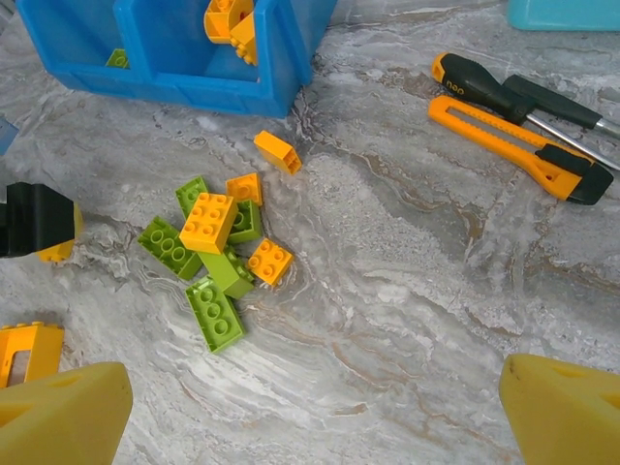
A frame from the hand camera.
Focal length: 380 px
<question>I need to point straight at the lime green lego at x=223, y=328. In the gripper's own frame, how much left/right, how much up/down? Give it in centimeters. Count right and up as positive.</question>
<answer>[-7.4, -13.6]</answer>
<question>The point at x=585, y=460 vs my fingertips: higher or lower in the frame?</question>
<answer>Lower.</answer>
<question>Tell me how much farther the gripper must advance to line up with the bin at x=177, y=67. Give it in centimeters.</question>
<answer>37.6</answer>
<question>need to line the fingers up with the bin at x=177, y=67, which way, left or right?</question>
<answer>left</answer>
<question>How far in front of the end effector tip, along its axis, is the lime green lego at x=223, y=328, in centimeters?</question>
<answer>18.4</answer>
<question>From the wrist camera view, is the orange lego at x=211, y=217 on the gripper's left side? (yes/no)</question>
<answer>Yes.</answer>
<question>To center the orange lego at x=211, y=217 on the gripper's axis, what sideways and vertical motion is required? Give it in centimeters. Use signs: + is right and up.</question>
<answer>[-8.2, -4.8]</answer>
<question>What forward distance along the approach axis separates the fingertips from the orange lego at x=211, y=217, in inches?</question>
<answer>8.5</answer>
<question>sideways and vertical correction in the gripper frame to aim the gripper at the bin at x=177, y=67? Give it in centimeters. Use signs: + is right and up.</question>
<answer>[-14.4, 6.1]</answer>
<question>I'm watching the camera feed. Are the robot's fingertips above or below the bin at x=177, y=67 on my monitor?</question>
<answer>Below.</answer>
